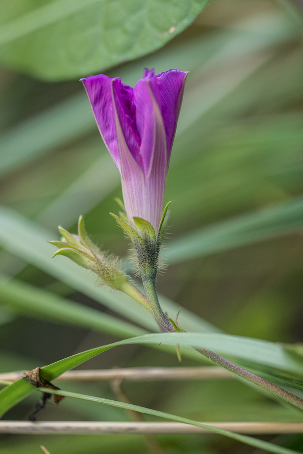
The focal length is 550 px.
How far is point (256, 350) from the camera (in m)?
0.139
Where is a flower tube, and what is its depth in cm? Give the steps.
Position in the image: (138, 134)
Endpoints: (144, 72), (156, 231)
Size in the image = sqrt((156 - 144)**2 + (231 - 72)**2) = 159 px
True size ~ 4.5 cm
Distance = focal length * true size / size in the image = 550 * 4.5 / 159 = 15.6 cm
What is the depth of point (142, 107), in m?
0.149
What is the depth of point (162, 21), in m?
0.193
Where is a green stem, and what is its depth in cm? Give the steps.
Position in the image: (155, 302)
Endpoints: (144, 276), (167, 330)
Size in the image = sqrt((167 - 144)**2 + (330 - 276)**2) = 59 px
True size ~ 1.6 cm
Distance = focal length * true size / size in the image = 550 * 1.6 / 59 = 14.9 cm
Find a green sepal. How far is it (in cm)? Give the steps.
Position in the image: (76, 257)
Endpoints: (56, 250), (94, 263)
Size in the image = sqrt((94 - 56)**2 + (263 - 250)**2) = 40 px
True size ~ 1.2 cm
Distance = focal length * true size / size in the image = 550 * 1.2 / 40 = 16.5 cm
